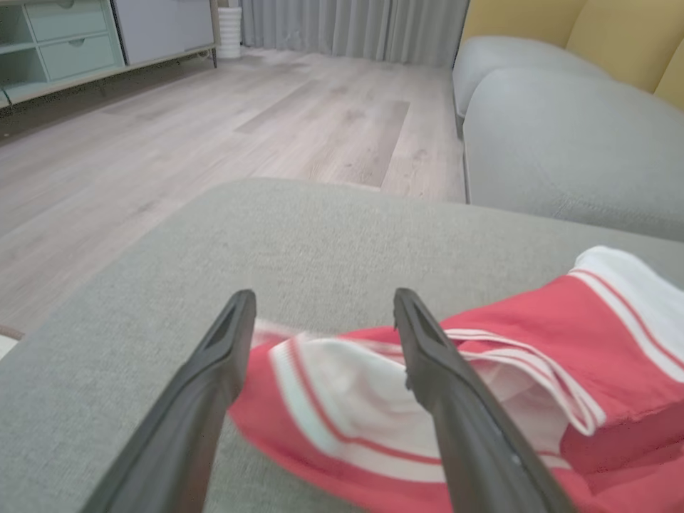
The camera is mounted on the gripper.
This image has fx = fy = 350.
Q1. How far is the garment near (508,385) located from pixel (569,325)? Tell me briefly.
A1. The garment near (508,385) and pixel (569,325) are 2.2 inches apart.

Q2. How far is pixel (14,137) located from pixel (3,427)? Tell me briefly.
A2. Pixel (14,137) and pixel (3,427) are 72.1 inches apart.

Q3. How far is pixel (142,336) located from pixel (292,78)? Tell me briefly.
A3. Pixel (142,336) and pixel (292,78) are 105.3 inches apart.

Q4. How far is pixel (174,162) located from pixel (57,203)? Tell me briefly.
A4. Pixel (174,162) and pixel (57,203) are 16.6 inches apart.

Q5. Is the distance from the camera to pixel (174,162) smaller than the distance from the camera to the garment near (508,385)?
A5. nope

